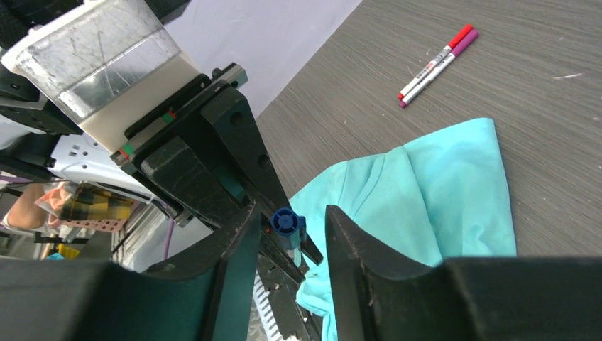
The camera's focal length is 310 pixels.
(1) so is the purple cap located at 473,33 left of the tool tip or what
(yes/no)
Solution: No.
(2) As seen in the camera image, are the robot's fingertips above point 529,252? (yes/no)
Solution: Yes.
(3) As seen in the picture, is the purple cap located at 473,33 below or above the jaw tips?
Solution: Above.
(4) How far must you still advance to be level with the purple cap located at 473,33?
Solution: Roughly 34.2 cm.
